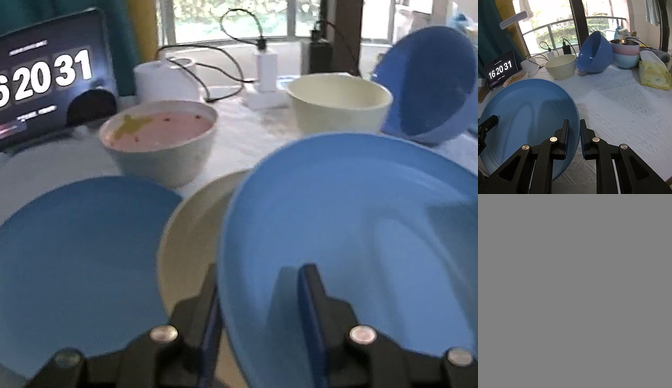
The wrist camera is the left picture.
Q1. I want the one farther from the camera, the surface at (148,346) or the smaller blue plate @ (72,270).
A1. My answer is the smaller blue plate @ (72,270).

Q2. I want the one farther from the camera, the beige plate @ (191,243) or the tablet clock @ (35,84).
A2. My answer is the tablet clock.

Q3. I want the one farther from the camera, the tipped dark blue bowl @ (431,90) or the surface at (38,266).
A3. My answer is the tipped dark blue bowl @ (431,90).

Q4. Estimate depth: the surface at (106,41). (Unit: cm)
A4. Roughly 41.0 centimeters.

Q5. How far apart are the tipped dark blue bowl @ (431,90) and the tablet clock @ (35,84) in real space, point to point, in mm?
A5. Around 547 millimeters, point to point.

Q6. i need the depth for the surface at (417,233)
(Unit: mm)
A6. 162 millimeters, roughly.

